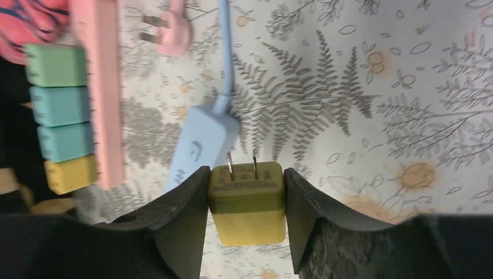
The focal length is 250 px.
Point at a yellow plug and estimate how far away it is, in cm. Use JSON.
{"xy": [245, 190], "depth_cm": 12.7}
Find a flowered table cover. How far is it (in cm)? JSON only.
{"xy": [361, 107], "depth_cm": 17.5}
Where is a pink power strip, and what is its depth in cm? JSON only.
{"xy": [93, 13], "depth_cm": 25.1}
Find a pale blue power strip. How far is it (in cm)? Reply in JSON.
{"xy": [211, 128], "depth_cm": 21.1}
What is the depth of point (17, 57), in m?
0.34
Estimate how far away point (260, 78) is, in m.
0.21
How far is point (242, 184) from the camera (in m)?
0.13
